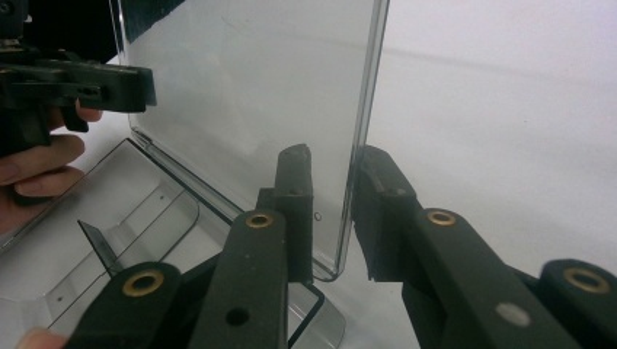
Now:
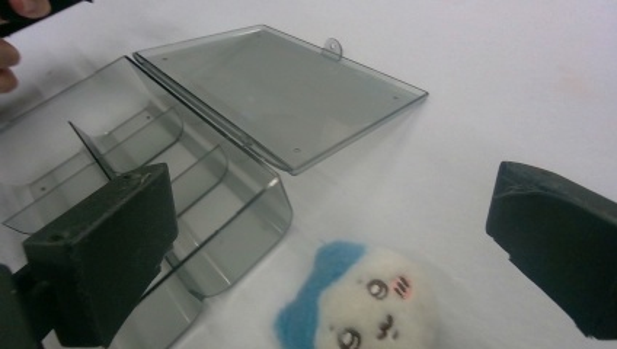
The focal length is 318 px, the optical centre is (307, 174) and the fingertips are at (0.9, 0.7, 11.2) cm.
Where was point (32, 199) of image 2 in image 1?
[50, 316]
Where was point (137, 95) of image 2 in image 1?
[148, 175]
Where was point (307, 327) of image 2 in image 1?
out of view
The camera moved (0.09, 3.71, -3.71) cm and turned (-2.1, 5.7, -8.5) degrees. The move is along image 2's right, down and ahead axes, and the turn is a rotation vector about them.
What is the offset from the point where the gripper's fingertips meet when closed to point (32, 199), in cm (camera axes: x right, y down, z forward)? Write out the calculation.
In image 1: (50, 316)
Lens distortion: small
Corrected for the turn = (50, 316) rotated by (2.1, -5.7, 8.5) degrees = (-22, 270)
Disparity in y = 270 - 199 = 71 px
Pixels from centre = 270 - 174 = 96 px
Depth = (focal length × move down - pixels from centre × move ahead) / disparity = (318 × 3.71 - 96 × (-3.71)) / 71 = (1179.78 - (-356.16)) / 71 = 1535.94 / 71 = 21.6 cm
Right of the camera ≈ -18.9 cm
Down from the camera ≈ 1.8 cm
Offset = (right, down, depth) - fingertips = (-18.9, 1.8, 21.6) - (0.9, 0.7, 11.2) = (-19.8, 1.1, 10.4) cm
Is that point where the fingertips would close? no
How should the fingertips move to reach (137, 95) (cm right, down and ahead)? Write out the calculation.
In image 1: (148, 175)
Lens distortion: small
Corrected for the turn = (148, 175) rotated by (2.1, -5.7, 8.5) degrees = (109, 136)
Disparity in y = 136 - 95 = 41 px
Pixels from centre = 136 - 174 = -38 px
Depth = (focal length × move down - pixels from centre × move ahead) / disparity = (318 × 3.71 - (-38) × (-3.71)) / 41 = (1179.78 - 140.98) / 41 = 1038.8 / 41 = 25.3 cm
Right of the camera ≈ -13.7 cm
Down from the camera ≈ -6.4 cm
Offset = (right, down, depth) - fingertips = (-13.7, -6.4, 25.3) - (0.9, 0.7, 11.2) = (-14.6, -7.1, 14.1) cm
Is that point where the fingertips would close? no
